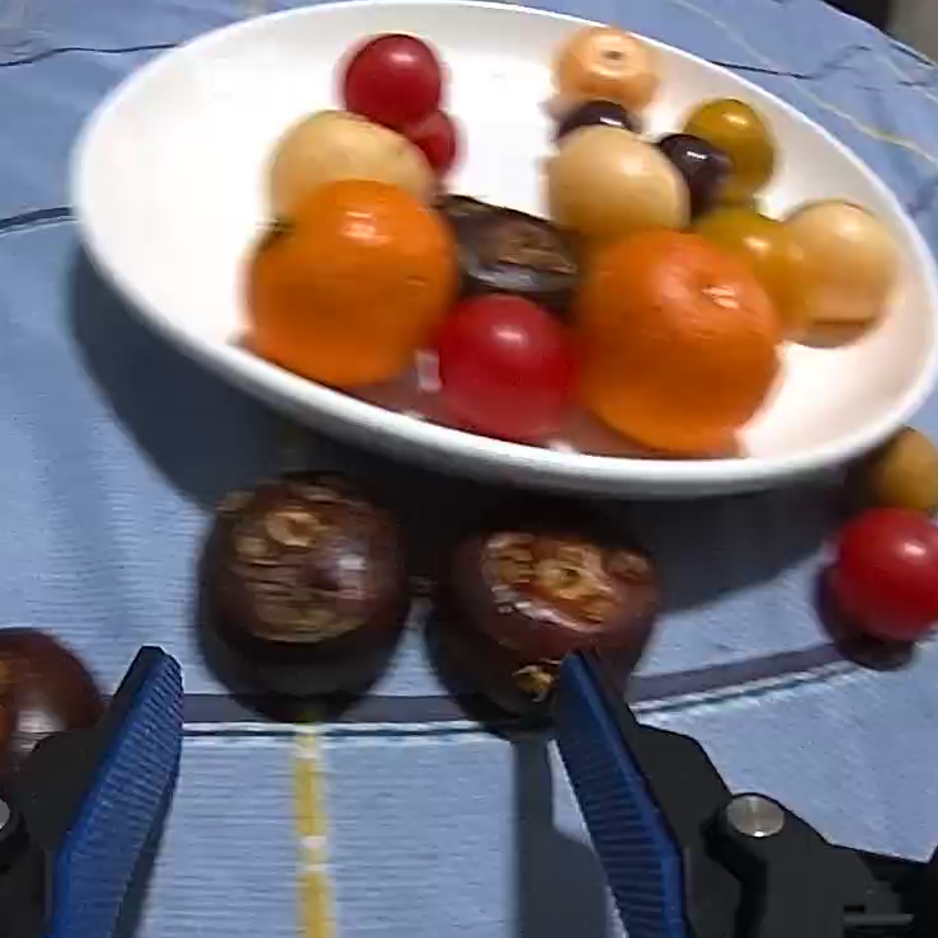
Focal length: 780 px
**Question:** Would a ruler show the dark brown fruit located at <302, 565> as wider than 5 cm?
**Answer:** No

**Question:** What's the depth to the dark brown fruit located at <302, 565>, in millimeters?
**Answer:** 129 mm

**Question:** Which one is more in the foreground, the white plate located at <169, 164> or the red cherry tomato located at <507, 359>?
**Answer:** The red cherry tomato

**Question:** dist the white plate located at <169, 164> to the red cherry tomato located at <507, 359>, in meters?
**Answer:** 0.129 m

